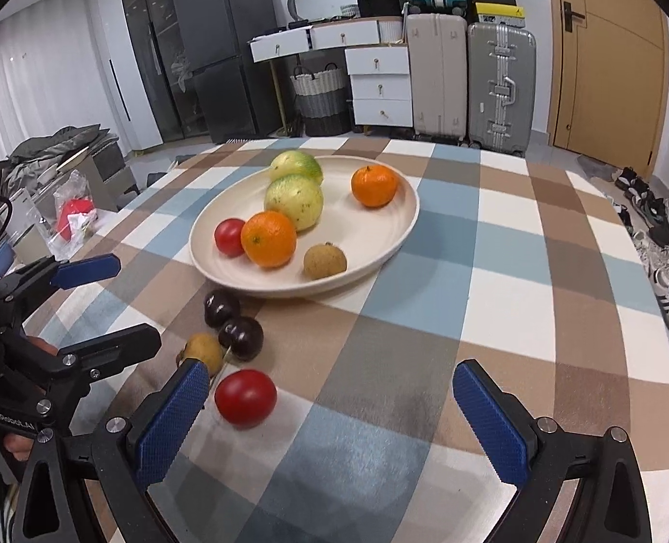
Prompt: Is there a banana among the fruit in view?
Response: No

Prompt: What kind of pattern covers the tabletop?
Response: Checked (plaid)

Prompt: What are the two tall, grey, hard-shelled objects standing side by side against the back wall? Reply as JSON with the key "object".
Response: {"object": "suitcases"}

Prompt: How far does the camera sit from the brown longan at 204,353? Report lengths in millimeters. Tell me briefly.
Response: 162 millimetres from the camera.

